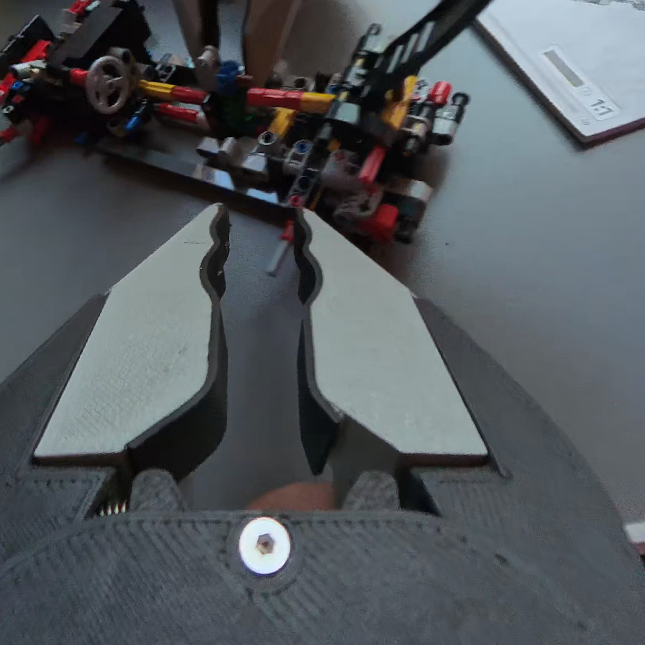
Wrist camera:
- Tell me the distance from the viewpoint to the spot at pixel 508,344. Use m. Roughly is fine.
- roughly 0.16 m
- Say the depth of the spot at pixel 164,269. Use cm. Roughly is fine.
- roughly 10 cm
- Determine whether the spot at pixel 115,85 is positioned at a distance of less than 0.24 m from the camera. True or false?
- true
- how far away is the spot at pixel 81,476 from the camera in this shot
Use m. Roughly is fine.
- roughly 0.06 m
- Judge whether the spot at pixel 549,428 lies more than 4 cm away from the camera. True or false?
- true
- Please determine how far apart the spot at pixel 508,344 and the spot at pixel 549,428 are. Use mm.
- roughly 91 mm
